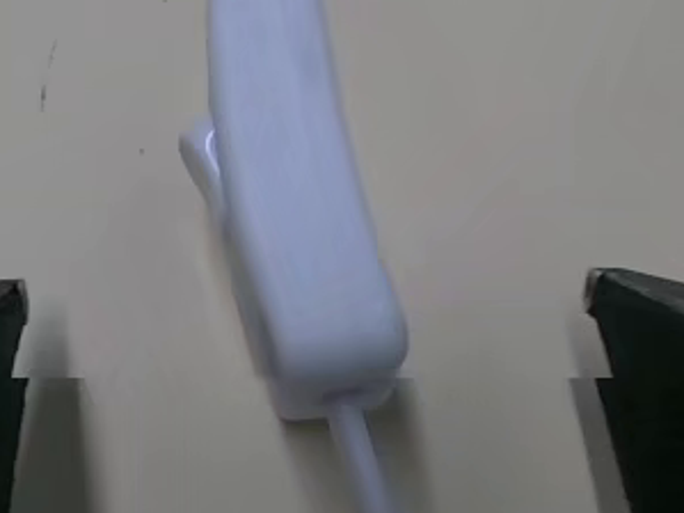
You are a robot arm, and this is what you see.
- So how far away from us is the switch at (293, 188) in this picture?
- 10.1 centimeters
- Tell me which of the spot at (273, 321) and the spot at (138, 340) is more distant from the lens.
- The spot at (138, 340)
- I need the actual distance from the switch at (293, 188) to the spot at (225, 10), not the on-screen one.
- 2.6 centimeters
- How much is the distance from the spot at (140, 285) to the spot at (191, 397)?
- 1.7 centimeters
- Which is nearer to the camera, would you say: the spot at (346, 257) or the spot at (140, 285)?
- The spot at (346, 257)
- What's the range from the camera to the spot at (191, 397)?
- 11.5 centimeters
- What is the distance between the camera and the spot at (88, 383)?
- 11.4 centimeters
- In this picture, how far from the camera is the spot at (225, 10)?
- 10.9 centimeters
